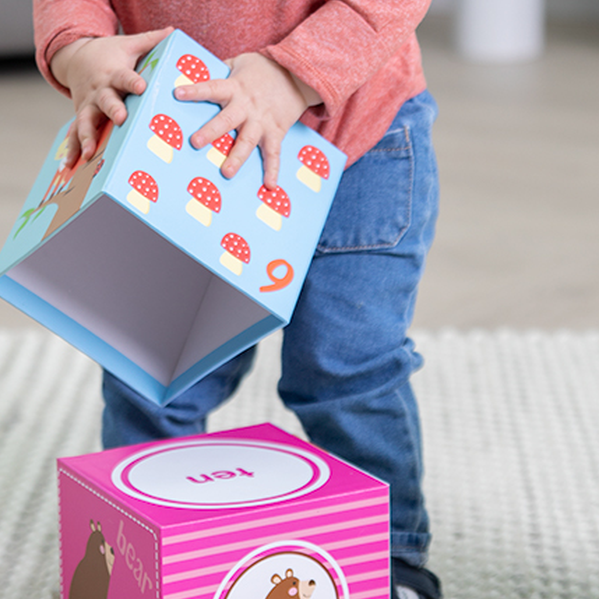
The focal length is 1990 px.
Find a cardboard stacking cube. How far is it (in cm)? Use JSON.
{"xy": [166, 235], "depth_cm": 111.3}
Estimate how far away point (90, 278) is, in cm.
124.6
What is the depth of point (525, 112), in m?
2.745
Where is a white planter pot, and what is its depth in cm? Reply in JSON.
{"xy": [500, 17], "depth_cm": 314.0}
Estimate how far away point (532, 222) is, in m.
2.208
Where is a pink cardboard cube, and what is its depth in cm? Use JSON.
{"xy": [224, 598], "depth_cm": 114.5}
